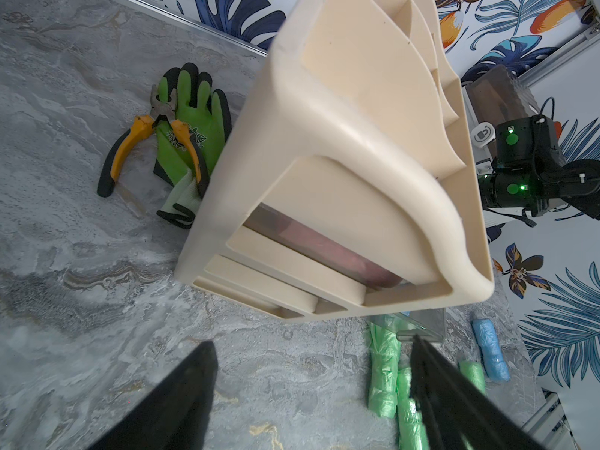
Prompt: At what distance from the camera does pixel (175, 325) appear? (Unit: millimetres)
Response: From the viewpoint of this photo, pixel (175, 325) is 282 millimetres away.

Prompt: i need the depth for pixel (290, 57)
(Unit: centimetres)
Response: Along the camera's viewing axis, pixel (290, 57) is 6.9 centimetres out.

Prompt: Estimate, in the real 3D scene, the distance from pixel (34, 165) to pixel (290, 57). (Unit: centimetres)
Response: The estimated distance from pixel (290, 57) to pixel (34, 165) is 33.0 centimetres.

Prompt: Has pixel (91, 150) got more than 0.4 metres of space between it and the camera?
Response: No.

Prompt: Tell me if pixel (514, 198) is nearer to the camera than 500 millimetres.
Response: Yes.

